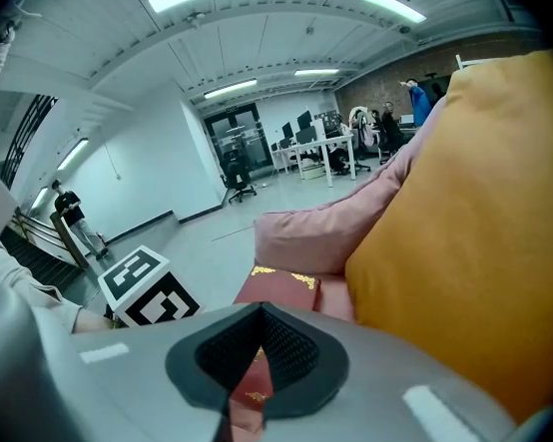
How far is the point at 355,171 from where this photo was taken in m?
2.947

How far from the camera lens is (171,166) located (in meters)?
2.537

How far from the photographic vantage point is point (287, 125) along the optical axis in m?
3.252

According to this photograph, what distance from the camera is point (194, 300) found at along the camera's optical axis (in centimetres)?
12.8

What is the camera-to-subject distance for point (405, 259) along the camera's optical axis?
156 mm

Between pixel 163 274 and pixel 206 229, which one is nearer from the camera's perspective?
pixel 163 274

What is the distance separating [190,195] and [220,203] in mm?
647

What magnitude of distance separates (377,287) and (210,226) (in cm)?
242.0

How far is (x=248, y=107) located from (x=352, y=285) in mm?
5459

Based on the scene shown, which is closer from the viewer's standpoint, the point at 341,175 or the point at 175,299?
the point at 175,299

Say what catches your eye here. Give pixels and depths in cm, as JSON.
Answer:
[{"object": "book", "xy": [278, 285], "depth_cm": 32.6}]

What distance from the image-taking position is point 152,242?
1971 millimetres

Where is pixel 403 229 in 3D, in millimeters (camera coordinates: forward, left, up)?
(181, -181, -11)

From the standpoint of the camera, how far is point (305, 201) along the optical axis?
86.16 inches

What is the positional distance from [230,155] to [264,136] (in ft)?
8.604

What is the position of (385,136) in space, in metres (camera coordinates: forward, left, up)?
(2.595, -2.291, 1.784)

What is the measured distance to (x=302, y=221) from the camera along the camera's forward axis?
0.373 m

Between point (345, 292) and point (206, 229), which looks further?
point (206, 229)
